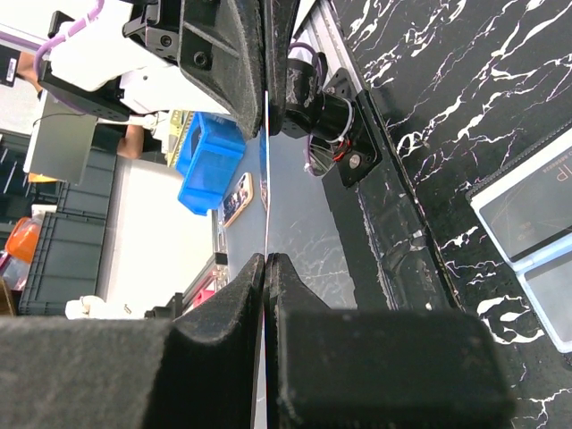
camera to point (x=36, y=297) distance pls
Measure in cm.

The camera is 189.3 cm from point (x=36, y=297).

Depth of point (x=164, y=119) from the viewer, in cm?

Somewhere near 133.9 cm.

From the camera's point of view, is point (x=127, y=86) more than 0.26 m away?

Yep

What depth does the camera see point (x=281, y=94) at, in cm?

Point (x=281, y=94) sits about 14.0 cm away.

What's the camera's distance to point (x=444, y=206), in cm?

That's 35.3 cm.

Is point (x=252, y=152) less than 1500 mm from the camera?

Yep

